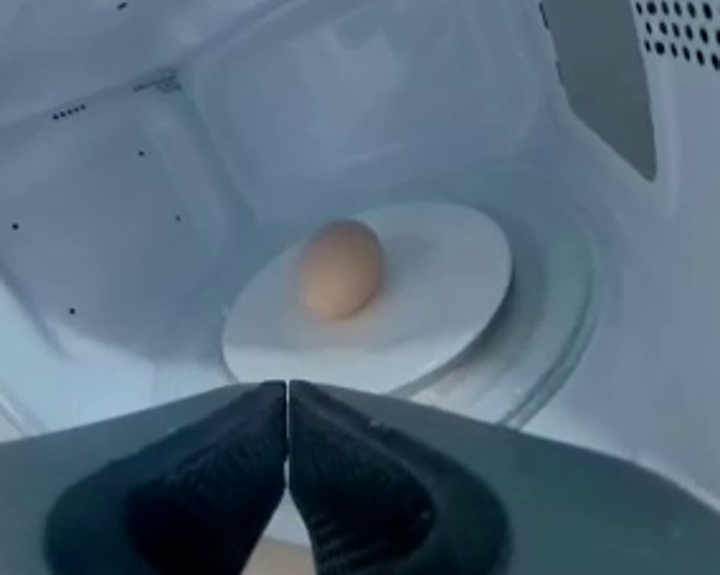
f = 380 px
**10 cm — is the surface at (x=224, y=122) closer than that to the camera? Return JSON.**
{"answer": false}

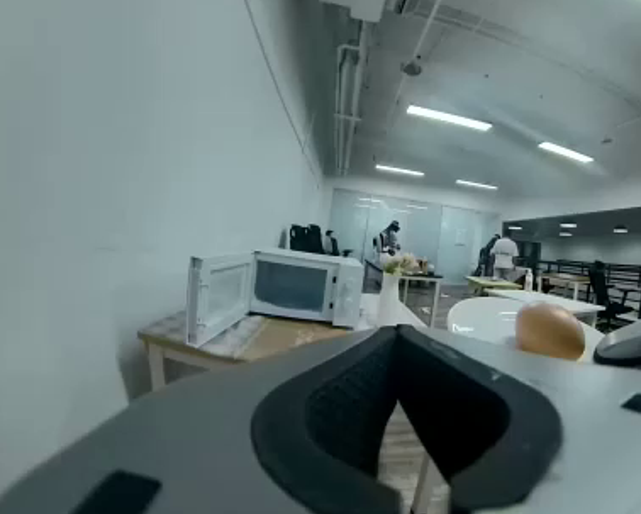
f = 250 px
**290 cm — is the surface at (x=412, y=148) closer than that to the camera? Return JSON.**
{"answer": false}

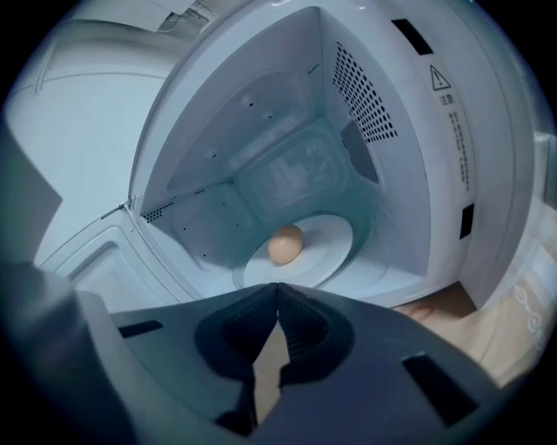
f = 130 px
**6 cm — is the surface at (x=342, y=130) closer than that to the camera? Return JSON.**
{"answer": false}

